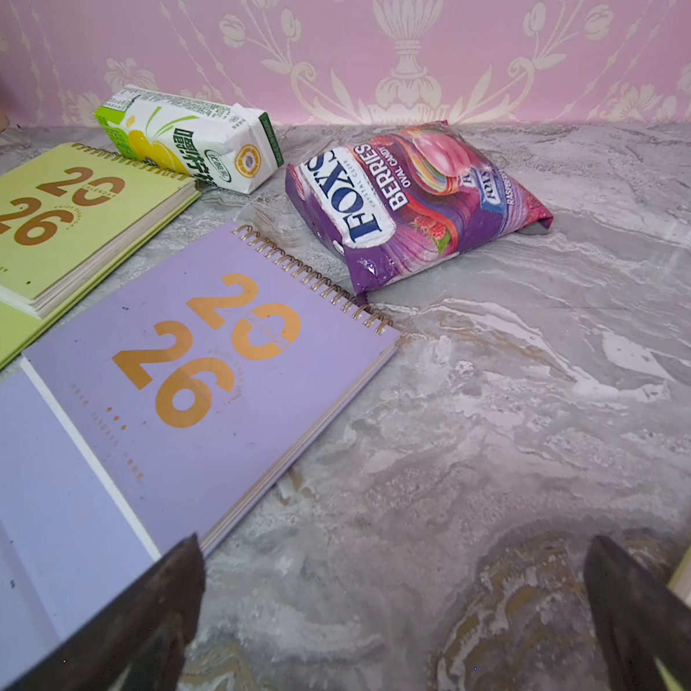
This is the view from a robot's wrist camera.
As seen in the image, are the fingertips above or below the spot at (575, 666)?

Above.

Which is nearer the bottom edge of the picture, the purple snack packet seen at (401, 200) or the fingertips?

The fingertips.

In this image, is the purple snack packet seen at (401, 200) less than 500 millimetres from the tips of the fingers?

Yes.

